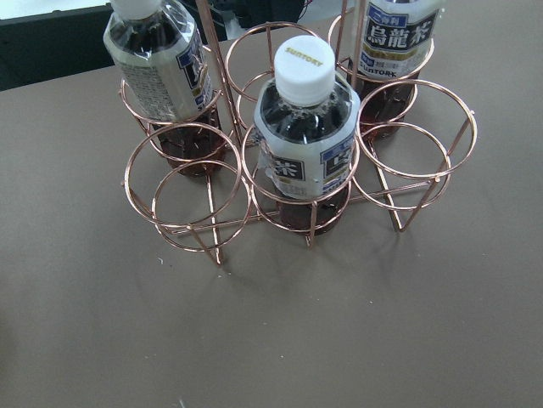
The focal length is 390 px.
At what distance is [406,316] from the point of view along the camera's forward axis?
13.68 inches

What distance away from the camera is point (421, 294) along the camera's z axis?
1.162 feet

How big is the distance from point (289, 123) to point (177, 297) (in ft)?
0.73

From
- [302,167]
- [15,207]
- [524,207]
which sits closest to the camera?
[302,167]

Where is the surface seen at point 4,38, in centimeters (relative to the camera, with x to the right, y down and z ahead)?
(-32.7, -20.5, 47.9)

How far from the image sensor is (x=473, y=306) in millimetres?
347

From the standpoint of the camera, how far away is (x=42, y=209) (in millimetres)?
416

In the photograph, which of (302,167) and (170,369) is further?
(170,369)

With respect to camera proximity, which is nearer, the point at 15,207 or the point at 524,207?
the point at 524,207

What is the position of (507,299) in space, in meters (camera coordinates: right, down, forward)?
(0.208, 0.082, 0.347)

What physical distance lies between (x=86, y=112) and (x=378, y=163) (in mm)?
354

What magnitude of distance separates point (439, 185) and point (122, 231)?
32.2 cm

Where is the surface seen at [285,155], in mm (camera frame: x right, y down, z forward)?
(8, -29, 227)

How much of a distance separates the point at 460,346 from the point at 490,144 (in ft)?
0.69

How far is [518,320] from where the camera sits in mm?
339

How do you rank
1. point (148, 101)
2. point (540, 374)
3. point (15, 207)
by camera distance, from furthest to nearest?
point (15, 207) > point (540, 374) > point (148, 101)

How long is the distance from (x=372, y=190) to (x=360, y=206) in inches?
0.87

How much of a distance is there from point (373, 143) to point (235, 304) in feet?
0.72

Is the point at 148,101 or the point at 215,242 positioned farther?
the point at 215,242

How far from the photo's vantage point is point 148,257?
0.39 m

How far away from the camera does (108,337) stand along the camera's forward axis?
0.36 m

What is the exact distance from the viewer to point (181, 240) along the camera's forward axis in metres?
0.39

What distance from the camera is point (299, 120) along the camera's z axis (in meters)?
0.21
